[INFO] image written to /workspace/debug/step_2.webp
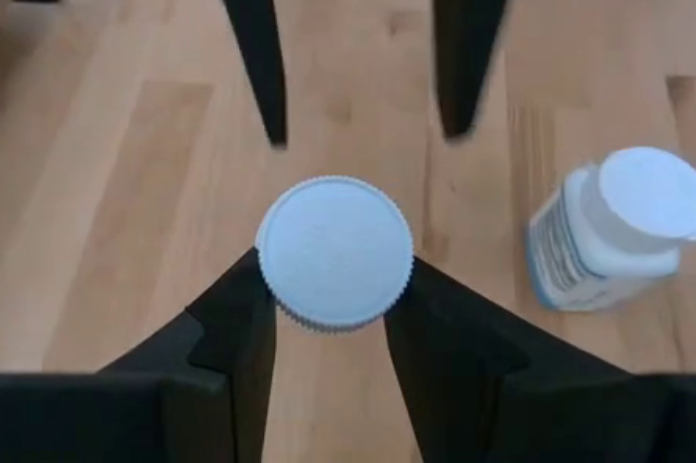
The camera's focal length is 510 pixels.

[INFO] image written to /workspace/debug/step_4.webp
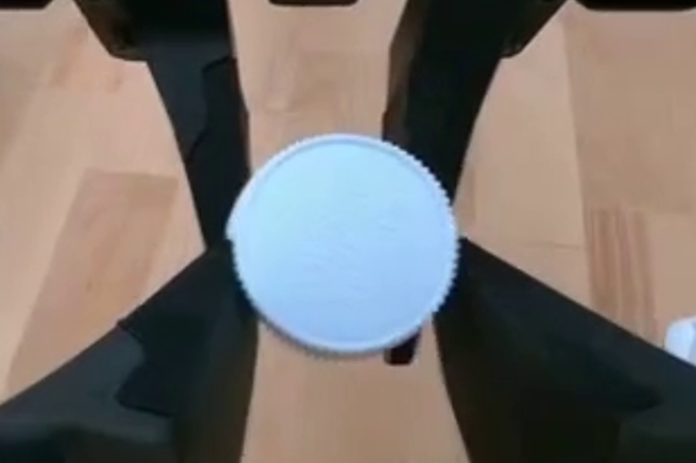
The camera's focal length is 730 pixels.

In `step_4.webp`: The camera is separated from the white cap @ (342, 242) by eight centimetres.
